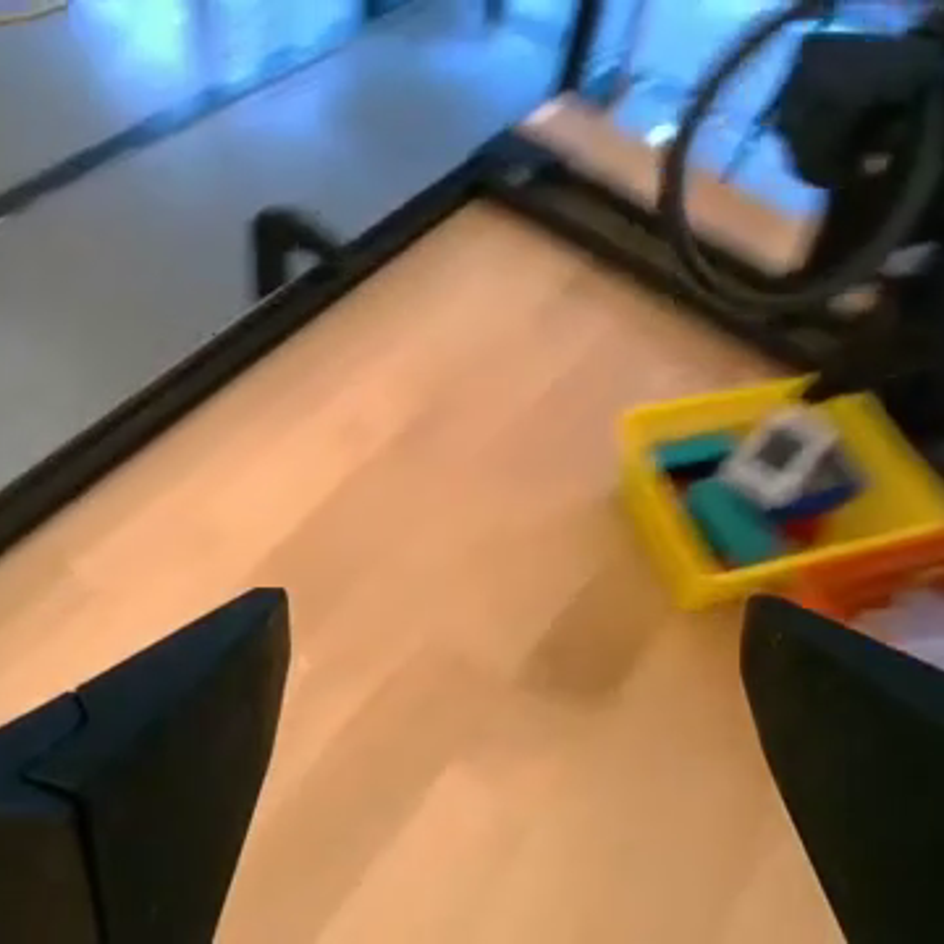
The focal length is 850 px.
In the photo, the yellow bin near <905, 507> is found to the right of the gripper.
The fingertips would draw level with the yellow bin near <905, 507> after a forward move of 33.9 centimeters.
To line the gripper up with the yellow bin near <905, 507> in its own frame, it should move 25.1 centimeters to the right and 11.8 centimeters down.
